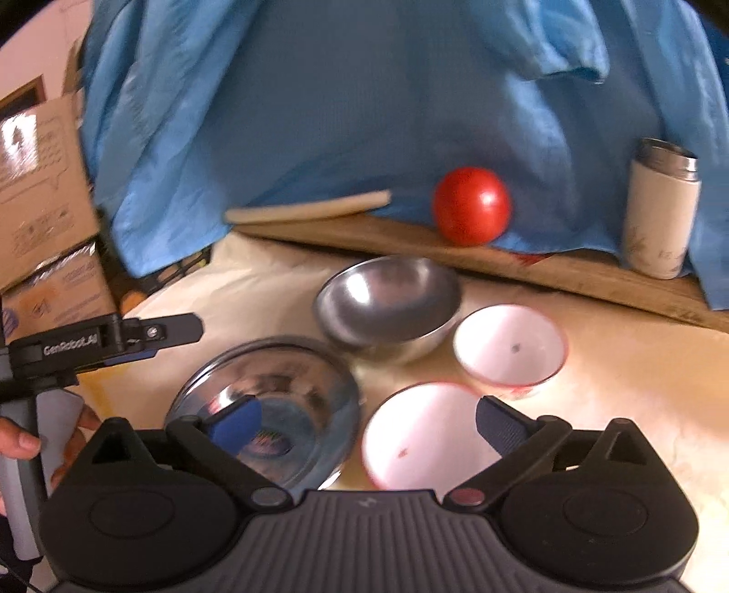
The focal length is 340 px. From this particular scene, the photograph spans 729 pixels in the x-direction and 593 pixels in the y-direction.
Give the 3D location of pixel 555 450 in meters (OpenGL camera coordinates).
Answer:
(0.047, -0.033, -0.070)

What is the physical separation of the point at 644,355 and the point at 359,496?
0.282 meters

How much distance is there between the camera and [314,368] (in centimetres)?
26.0

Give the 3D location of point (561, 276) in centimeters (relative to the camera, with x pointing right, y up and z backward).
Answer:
(15.9, 3.4, -24.5)

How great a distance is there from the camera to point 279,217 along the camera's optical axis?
1.343 ft

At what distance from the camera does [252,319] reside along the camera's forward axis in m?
0.374

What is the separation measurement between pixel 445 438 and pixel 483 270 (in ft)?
0.486

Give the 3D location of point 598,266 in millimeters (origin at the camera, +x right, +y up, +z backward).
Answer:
(197, 43, -238)

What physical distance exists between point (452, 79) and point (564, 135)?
0.112m

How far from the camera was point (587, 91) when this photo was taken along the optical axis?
19.9 centimetres

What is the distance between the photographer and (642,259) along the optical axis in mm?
213

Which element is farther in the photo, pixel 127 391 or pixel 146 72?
pixel 127 391

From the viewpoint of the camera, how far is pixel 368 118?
327 mm

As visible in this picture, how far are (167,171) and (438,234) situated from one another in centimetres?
32.6

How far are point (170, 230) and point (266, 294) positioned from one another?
0.182m

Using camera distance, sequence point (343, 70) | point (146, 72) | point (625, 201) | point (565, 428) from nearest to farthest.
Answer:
point (565, 428) → point (146, 72) → point (625, 201) → point (343, 70)

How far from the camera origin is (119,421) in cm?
7.5

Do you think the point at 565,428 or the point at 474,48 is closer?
the point at 565,428

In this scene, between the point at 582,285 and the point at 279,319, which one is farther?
the point at 279,319

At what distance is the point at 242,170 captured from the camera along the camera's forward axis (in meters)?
0.409

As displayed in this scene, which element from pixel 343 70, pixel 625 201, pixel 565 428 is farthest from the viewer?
pixel 343 70

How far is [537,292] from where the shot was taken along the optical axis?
11.72 inches

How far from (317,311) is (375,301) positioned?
0.197ft
